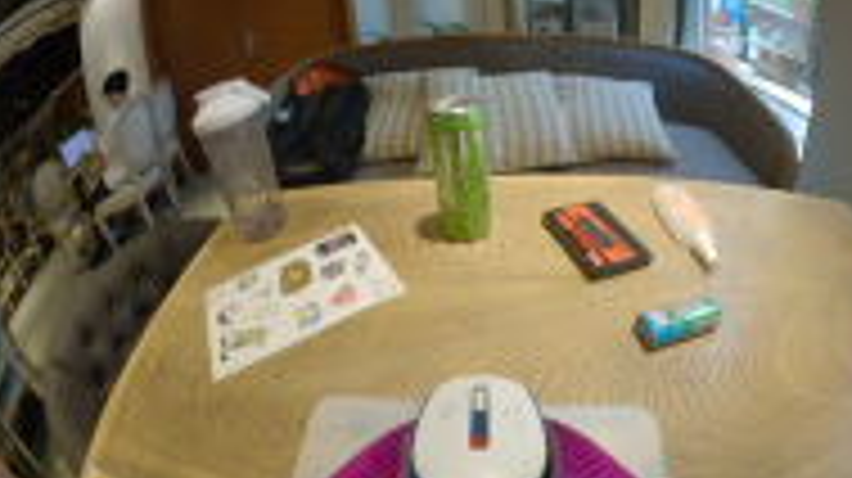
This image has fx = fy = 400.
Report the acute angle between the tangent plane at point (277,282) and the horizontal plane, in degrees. About 0°.
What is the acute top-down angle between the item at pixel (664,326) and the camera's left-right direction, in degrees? About 5°.
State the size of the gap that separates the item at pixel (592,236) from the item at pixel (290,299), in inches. About 6.6 inches.
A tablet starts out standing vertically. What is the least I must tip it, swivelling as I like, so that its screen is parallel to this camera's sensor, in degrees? About 35°.
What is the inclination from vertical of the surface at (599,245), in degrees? About 89°.
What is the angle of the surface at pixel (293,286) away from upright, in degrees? About 90°.
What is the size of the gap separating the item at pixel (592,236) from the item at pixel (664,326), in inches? About 2.7 inches.
